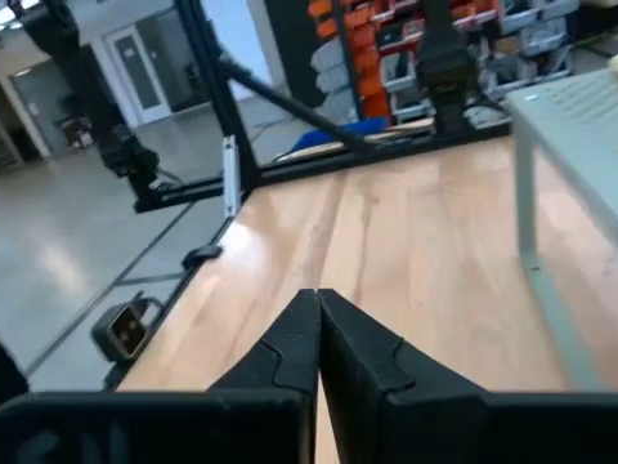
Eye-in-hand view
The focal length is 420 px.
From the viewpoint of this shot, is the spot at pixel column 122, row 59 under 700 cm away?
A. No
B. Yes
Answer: B
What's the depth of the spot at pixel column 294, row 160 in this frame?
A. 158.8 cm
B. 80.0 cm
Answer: B
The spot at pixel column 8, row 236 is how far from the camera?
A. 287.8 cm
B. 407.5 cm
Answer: B
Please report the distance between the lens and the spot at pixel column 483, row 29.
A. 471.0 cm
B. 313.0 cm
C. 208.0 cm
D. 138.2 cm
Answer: C
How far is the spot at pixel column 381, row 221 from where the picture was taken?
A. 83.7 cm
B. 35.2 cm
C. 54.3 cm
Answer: C
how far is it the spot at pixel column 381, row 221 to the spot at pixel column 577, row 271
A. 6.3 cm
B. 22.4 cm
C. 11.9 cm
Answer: B
